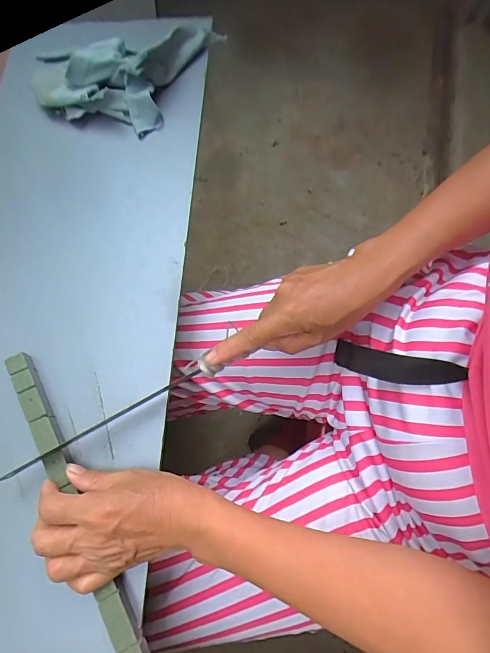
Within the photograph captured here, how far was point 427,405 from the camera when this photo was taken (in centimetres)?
30.2

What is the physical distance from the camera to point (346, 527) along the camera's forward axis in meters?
0.366

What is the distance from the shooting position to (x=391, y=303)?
36.0 centimetres

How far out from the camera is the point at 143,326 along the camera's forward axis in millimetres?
386

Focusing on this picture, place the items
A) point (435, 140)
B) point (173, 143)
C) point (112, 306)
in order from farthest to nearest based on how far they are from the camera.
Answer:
point (435, 140), point (173, 143), point (112, 306)

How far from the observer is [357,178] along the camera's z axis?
1126 millimetres

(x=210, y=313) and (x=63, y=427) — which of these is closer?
(x=63, y=427)

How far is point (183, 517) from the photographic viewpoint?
29.7 centimetres

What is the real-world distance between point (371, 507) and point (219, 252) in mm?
787

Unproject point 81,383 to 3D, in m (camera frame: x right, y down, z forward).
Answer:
(-0.151, 0.052, 0.370)

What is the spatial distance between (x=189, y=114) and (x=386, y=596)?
469mm

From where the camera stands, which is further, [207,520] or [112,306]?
[112,306]

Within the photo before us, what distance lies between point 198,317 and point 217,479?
21.4 cm

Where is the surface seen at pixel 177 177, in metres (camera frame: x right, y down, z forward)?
(-0.073, -0.161, 0.432)

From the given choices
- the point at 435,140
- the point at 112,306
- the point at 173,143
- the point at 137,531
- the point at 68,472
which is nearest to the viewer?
the point at 137,531

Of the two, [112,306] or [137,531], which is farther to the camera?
[112,306]

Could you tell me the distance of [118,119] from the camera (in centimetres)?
45.2

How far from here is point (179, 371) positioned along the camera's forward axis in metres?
0.454

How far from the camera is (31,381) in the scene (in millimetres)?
353

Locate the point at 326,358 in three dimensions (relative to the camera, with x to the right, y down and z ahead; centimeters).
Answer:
(8.3, 3.3, 41.0)

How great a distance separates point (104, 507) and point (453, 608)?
23.5 cm

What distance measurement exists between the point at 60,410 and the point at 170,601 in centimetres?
21.3

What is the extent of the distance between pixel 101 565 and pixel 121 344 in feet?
0.595
